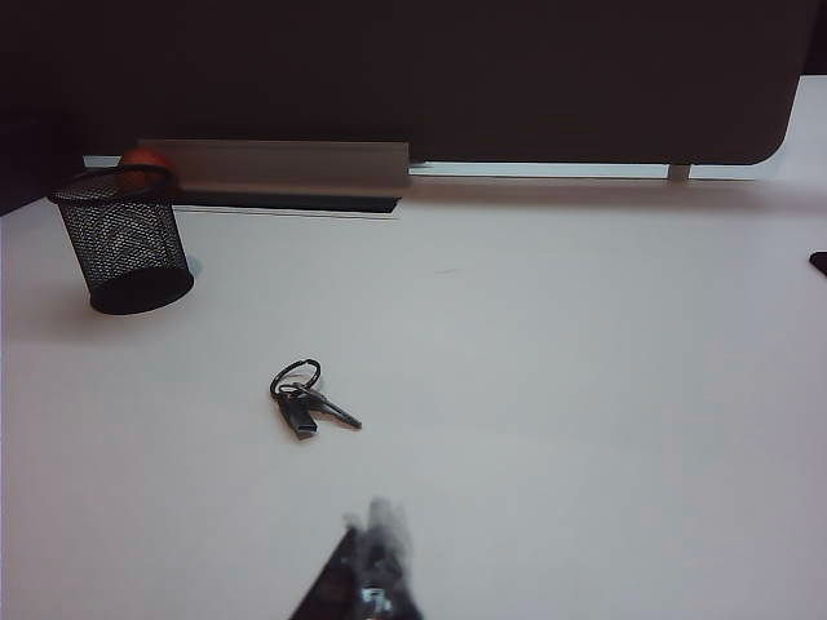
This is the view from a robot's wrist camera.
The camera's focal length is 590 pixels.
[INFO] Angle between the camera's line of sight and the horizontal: 30 degrees
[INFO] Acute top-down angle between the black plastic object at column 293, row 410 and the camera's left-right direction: 64 degrees
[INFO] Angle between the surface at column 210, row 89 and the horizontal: 86 degrees
